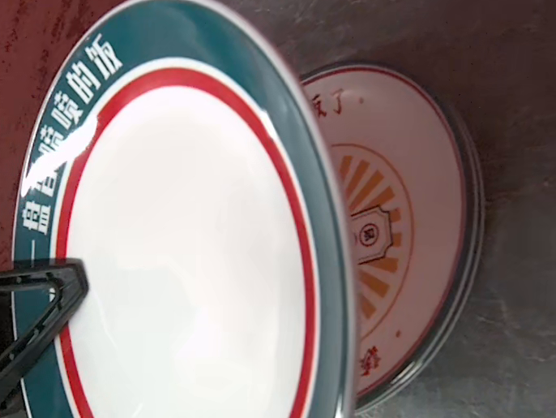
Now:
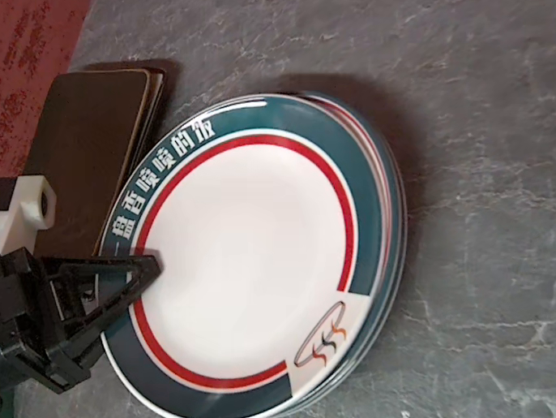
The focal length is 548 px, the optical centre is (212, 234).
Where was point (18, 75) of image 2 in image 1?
[66, 47]
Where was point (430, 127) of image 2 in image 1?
[514, 101]
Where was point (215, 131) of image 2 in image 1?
moved
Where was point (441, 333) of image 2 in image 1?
[521, 339]
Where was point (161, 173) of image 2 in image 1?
moved
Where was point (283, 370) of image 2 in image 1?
moved
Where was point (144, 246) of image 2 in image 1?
moved
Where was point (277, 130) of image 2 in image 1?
moved
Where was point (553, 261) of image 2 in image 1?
out of view
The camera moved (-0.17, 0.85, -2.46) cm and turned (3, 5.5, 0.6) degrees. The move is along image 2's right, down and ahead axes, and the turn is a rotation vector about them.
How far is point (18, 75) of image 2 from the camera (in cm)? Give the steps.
Match in image 1: (66, 47)
Lens distortion: small, but non-square pixels can throw off triangulation
Estimated depth ~ 71.7 cm
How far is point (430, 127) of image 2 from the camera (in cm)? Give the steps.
Match in image 1: (514, 101)
Lens distortion: small, but non-square pixels can throw off triangulation
Estimated depth ~ 31.7 cm
